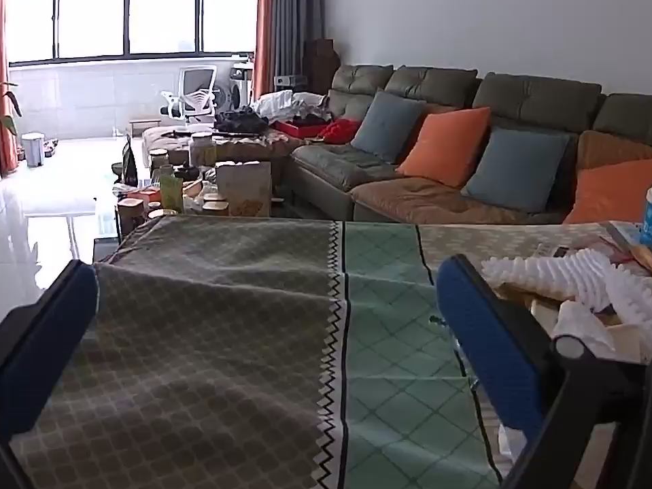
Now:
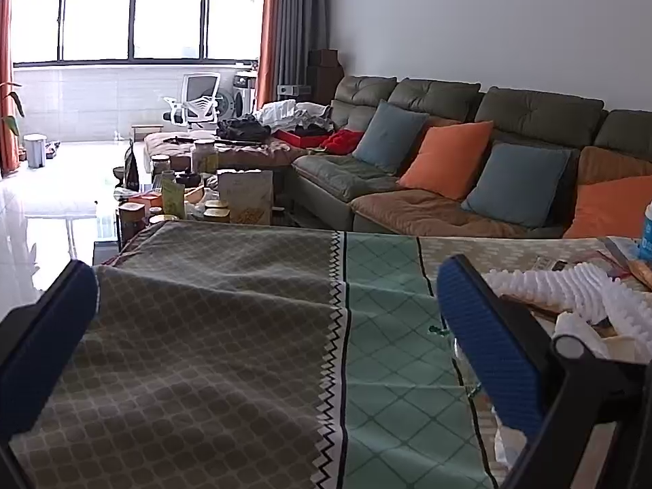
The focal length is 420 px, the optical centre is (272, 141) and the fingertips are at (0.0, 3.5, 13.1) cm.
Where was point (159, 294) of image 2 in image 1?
[156, 290]
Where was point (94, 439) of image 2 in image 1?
[92, 439]
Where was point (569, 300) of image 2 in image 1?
[572, 287]
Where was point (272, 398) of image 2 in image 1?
[272, 394]
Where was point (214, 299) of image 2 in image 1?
[212, 294]
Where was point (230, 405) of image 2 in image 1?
[228, 401]
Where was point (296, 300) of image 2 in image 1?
[294, 293]
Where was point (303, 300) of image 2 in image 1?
[302, 293]
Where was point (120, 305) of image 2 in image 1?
[117, 301]
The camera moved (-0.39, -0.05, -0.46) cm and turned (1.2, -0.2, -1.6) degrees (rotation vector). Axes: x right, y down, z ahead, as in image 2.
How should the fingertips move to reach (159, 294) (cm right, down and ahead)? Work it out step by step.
Match in image 1: (156, 290)
Lens distortion: too large to triangulate
Depth by eye ≈ 29.8 cm
Right of the camera ≈ -8.6 cm
Down from the camera ≈ 11.7 cm
From the fingertips = (right, down, depth) − fingertips = (-8.6, 11.7, 29.8) − (0.0, 3.5, 13.1) = (-8.6, 8.2, 16.7) cm
Between the fingers? no
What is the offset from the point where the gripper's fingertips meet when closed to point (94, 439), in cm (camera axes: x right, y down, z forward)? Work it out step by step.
Match in image 1: (92, 439)
Lens distortion: too large to triangulate
Depth by eye ≈ 16.0 cm
Right of the camera ≈ -9.1 cm
Down from the camera ≈ 15.2 cm
From the fingertips = (right, down, depth) − fingertips = (-9.1, 15.2, 16.0) − (0.0, 3.5, 13.1) = (-9.1, 11.7, 2.9) cm
Between the fingers? no
